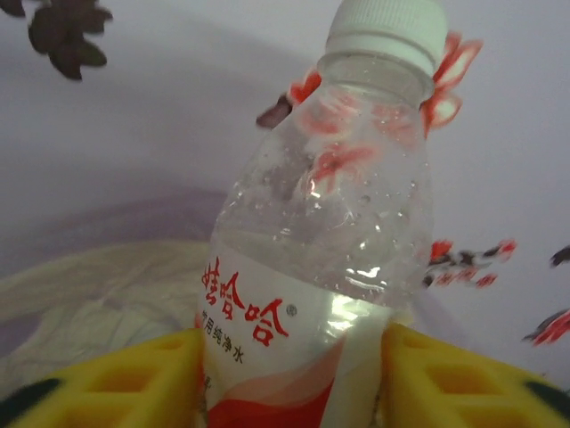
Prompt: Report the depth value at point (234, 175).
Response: Roughly 228 mm from the viewpoint.

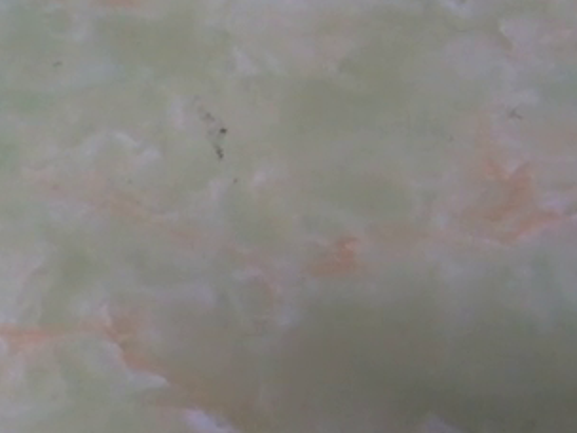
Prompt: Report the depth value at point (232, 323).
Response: Roughly 201 mm from the viewpoint.

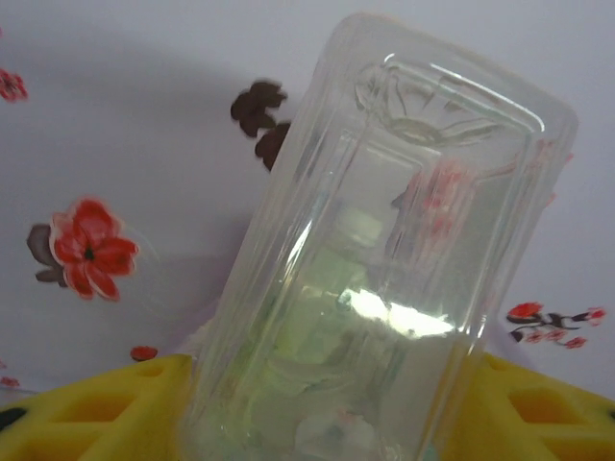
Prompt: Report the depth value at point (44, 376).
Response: Roughly 432 mm from the viewpoint.

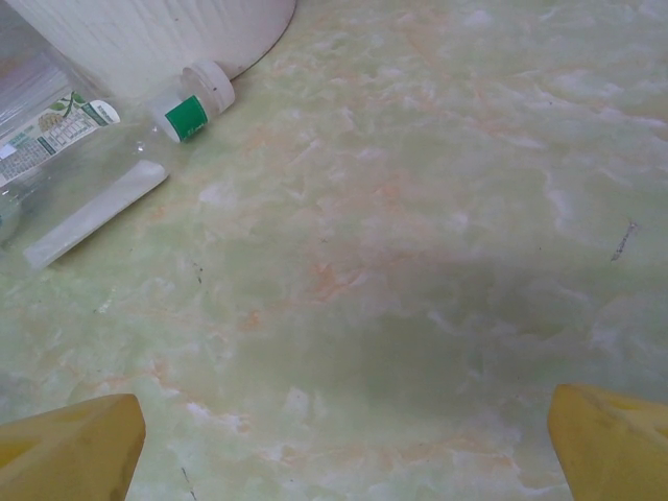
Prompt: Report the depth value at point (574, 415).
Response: Roughly 83 mm from the viewpoint.

